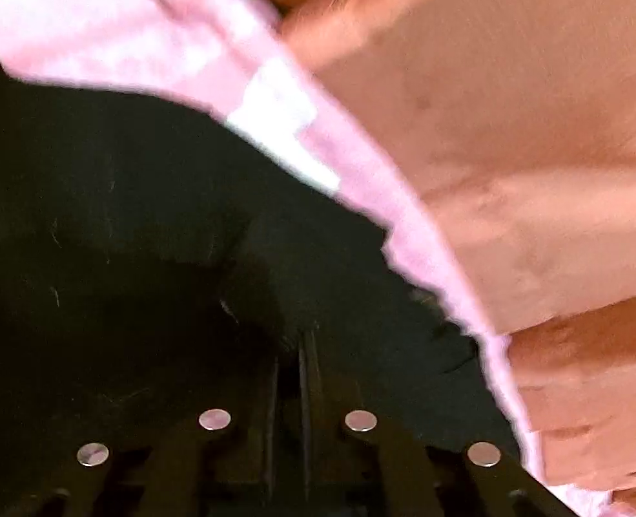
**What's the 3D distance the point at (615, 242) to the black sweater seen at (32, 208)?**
31.8 cm

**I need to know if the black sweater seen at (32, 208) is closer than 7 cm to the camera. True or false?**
false

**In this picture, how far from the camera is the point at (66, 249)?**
13.2 cm

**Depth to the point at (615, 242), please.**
20.8 cm

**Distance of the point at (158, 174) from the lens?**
15.8 cm

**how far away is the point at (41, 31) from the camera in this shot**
13.9 cm

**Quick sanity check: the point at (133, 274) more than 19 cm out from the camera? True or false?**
false

